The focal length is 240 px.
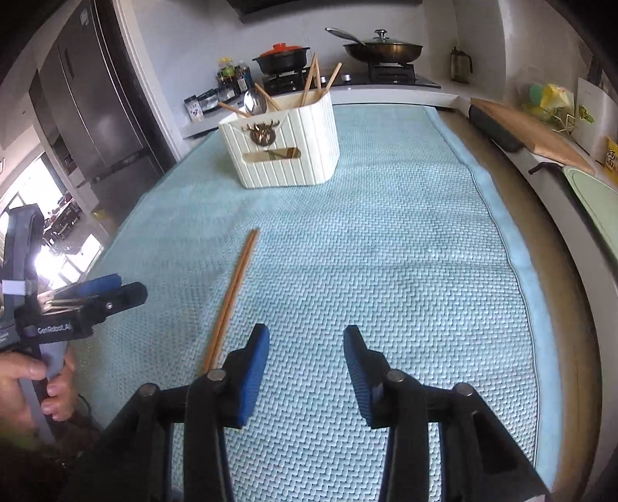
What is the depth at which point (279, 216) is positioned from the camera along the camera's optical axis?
0.306 meters

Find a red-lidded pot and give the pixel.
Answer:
(281,58)

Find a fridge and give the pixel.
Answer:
(96,108)

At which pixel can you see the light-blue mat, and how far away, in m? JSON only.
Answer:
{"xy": [386, 251], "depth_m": 0.243}

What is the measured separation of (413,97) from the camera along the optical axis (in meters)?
0.518

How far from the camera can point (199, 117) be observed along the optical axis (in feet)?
2.496

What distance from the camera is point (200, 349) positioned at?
0.208 m

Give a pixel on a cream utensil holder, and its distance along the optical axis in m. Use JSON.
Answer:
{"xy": [281, 146], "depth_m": 0.299}

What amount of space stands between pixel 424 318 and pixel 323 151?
0.252 meters

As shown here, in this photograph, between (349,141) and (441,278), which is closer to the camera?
(441,278)

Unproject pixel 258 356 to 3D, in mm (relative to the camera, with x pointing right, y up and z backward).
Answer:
(-19, -36, -90)

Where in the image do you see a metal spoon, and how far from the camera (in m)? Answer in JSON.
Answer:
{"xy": [254, 102], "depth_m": 0.342}

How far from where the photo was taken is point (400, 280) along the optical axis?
0.215m

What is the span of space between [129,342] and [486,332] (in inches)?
15.55

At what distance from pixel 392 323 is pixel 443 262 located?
93 mm

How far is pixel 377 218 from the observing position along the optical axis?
0.274m

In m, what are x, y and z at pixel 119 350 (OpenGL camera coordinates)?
(-0.243, -0.108, -0.225)

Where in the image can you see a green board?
[595, 192]

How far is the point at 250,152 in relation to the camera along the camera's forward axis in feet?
1.042

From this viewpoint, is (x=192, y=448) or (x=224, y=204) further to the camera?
(x=224, y=204)

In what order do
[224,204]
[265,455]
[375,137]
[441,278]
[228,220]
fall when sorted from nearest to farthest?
[265,455] < [441,278] < [228,220] < [224,204] < [375,137]

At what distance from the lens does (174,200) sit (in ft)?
1.421

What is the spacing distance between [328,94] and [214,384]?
1.264 ft
